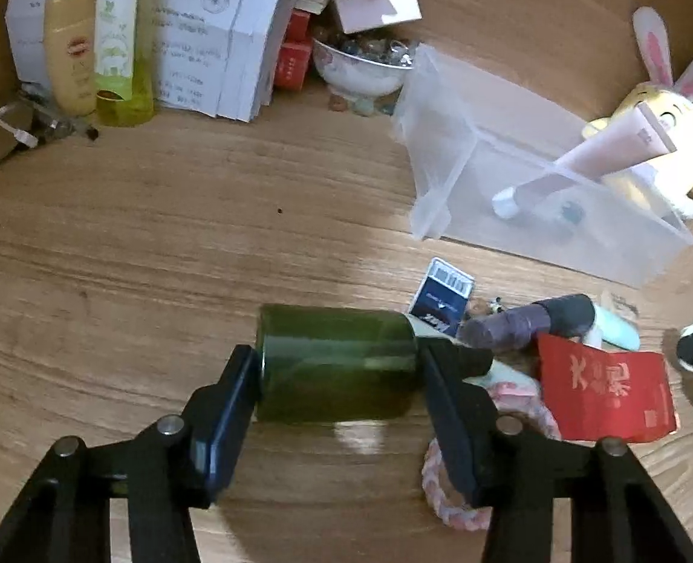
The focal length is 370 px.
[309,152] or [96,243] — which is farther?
[309,152]

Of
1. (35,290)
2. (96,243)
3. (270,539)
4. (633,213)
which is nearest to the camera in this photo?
(270,539)

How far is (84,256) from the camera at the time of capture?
0.491 ft

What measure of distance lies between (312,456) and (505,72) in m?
0.445

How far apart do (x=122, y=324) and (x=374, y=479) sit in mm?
120

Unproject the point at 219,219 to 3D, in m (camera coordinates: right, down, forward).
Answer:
(-0.068, -0.033, 0.188)

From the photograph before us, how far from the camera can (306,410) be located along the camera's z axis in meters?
0.112

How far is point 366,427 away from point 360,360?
4.6cm

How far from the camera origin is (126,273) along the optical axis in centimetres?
15.2

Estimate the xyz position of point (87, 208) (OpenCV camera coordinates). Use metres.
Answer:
(-0.143, -0.038, 0.166)

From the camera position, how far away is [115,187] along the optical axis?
18.1 centimetres

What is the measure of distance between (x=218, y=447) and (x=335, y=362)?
47 mm

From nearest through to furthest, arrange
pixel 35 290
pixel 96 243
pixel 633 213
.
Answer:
pixel 35 290 → pixel 96 243 → pixel 633 213

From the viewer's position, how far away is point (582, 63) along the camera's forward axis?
0.343 metres

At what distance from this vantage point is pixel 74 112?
20.0cm

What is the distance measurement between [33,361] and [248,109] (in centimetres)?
21.2

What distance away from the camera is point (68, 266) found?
143mm

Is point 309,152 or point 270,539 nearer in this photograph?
point 270,539

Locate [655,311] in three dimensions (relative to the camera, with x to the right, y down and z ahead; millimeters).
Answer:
(290, 34, 259)

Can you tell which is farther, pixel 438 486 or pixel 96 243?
pixel 96 243

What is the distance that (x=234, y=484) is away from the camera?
114mm

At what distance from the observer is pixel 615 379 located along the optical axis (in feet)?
0.543

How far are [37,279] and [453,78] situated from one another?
1.096 ft
